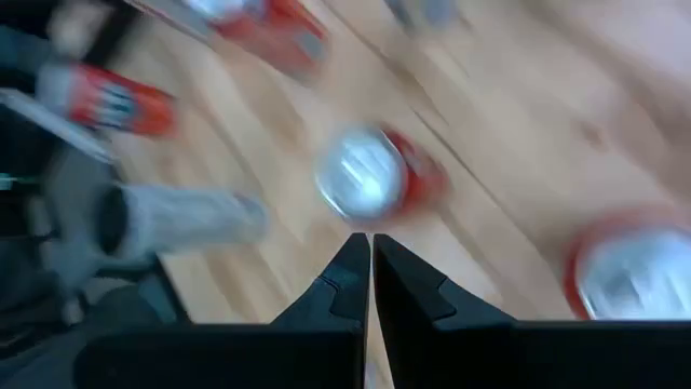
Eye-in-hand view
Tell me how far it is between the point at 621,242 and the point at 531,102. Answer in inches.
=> around 6.3 inches
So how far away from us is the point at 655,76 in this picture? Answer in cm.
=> around 24.3 centimetres
